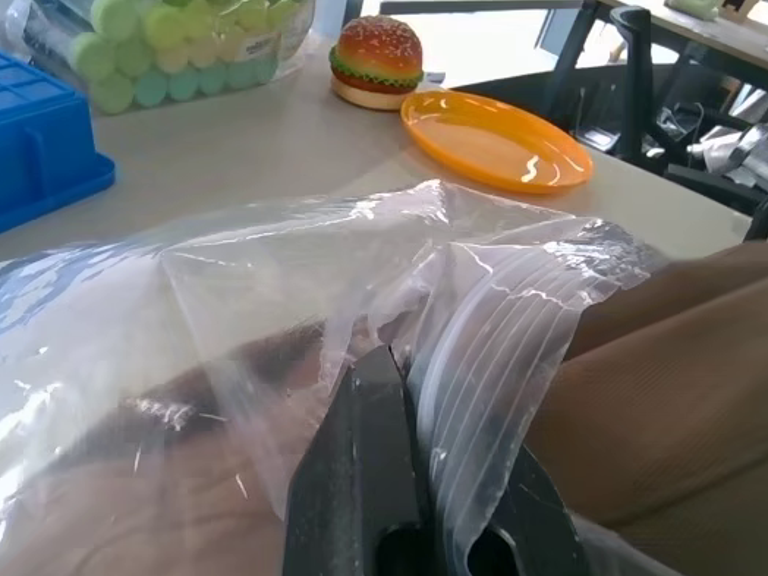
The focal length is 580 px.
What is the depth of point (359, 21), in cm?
57.0
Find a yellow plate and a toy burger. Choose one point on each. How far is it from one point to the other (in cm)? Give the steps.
Yellow plate: pixel (484, 138), depth: about 57.2 cm
Toy burger: pixel (375, 59), depth: about 55.5 cm
Gap in the image plane: about 12.9 cm
Depth gap = 57.2 - 55.5 = 1.7 cm
Total distance = sqrt(gap in the image plane^2 + depth gap^2) = sqrt(12.9^2 + 1.7^2) = 13.0 cm
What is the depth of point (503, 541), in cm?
6.0
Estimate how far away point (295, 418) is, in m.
0.110
